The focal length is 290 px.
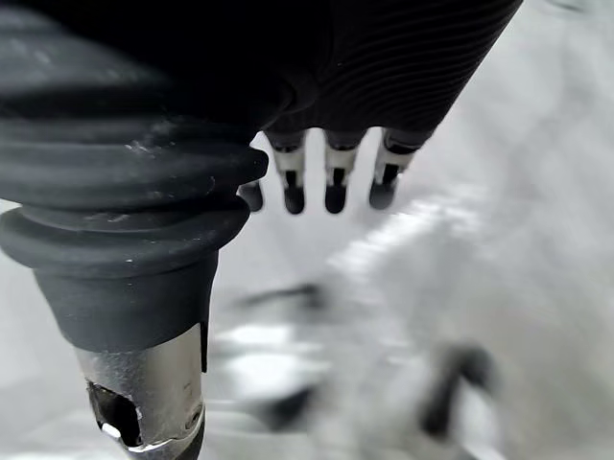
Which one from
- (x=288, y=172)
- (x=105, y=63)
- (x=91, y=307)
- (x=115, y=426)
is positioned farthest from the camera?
(x=288, y=172)

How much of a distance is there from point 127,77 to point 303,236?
20.14 inches

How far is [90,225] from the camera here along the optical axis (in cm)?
5.5

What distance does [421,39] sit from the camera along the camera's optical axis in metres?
0.06

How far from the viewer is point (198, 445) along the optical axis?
0.12 metres

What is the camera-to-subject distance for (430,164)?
0.55 m

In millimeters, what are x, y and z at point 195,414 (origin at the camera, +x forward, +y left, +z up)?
(102, 36, -60)

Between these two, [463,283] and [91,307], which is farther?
[463,283]

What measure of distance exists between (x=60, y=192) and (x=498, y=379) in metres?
0.67

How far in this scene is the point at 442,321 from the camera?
0.53m

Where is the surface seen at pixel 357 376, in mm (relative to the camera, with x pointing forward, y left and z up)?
(534, -108, -246)

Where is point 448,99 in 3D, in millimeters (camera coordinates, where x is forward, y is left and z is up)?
(78, -40, 38)

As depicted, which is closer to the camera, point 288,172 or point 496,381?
point 288,172

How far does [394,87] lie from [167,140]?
0.178 feet

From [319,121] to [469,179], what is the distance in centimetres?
55.8

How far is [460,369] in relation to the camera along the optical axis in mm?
522

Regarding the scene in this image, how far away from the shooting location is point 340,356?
0.54m

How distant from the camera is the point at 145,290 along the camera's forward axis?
0.201 ft

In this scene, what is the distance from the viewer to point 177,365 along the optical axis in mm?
77

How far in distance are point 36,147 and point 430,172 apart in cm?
59.1

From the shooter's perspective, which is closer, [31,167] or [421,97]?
[31,167]

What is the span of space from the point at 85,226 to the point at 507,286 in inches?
24.98

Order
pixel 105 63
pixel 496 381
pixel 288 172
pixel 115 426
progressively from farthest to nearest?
pixel 496 381 > pixel 288 172 > pixel 115 426 > pixel 105 63
